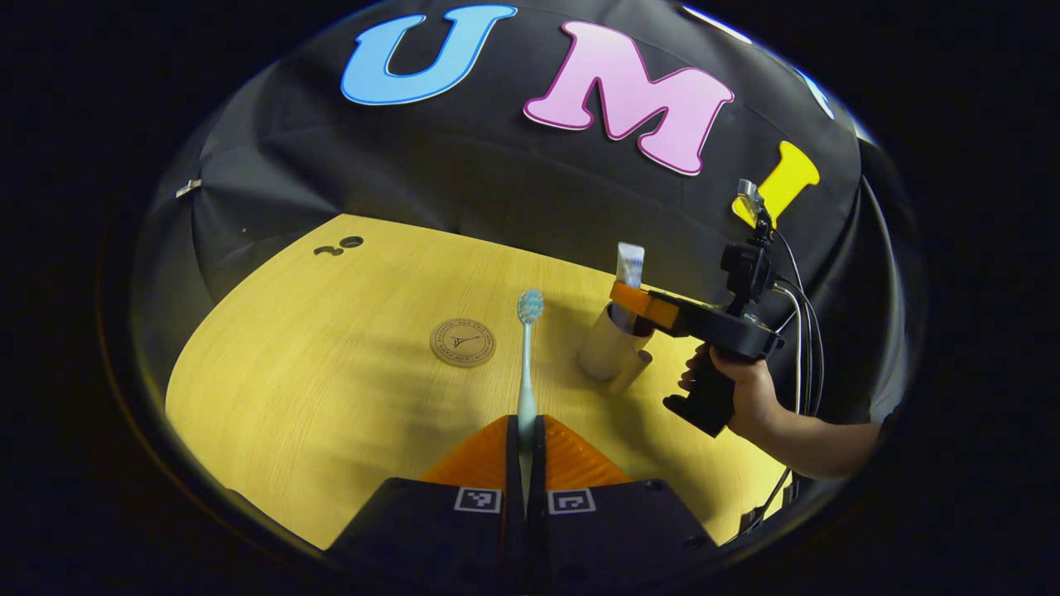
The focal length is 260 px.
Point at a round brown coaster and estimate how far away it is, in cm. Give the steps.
Pixel: (463, 343)
Edges: (431, 343), (494, 343)
Size in pixels = 494 - 431 = 63 px
Real size ≈ 8.8 cm
Distance from the camera = focal length * real size / size in pixels = 260 * 8.8 / 63 = 36.3 cm
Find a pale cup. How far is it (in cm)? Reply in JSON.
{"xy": [608, 351], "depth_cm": 32.0}
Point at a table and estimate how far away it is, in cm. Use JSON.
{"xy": [315, 398], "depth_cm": 20.9}
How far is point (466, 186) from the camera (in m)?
0.474
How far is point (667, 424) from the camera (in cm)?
29.5
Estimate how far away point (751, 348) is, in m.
0.145
